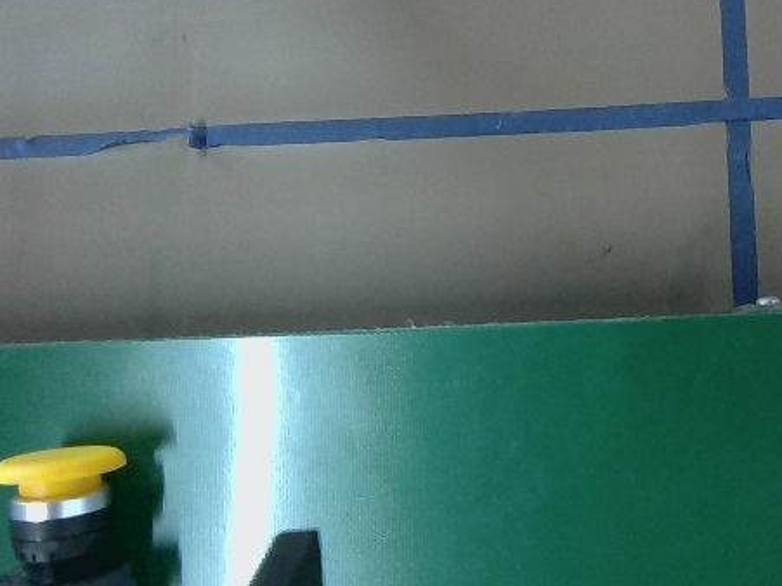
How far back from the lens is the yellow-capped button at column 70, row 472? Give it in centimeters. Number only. 26.4
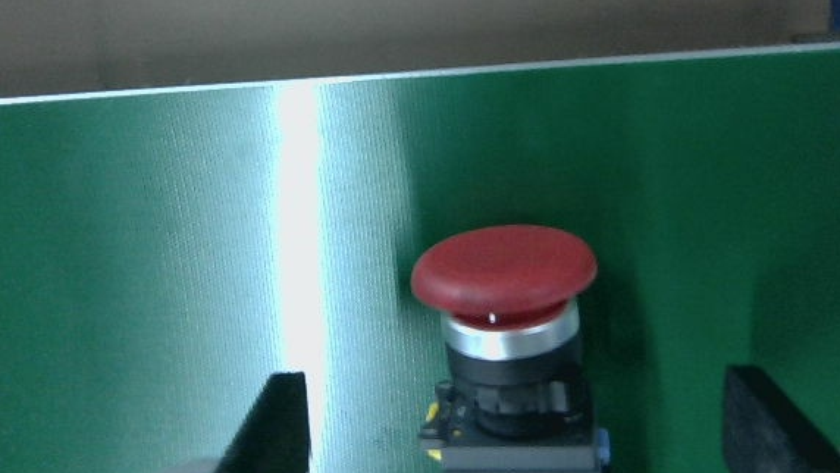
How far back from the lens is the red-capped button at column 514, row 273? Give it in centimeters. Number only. 14.4
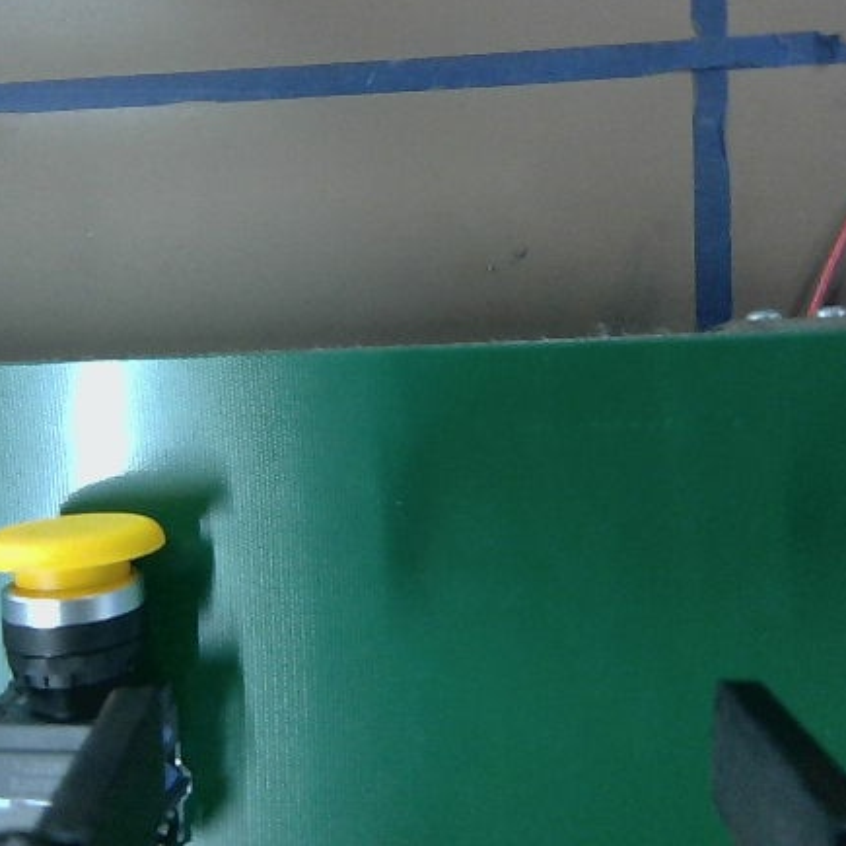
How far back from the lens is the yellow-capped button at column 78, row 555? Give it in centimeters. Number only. 19.9
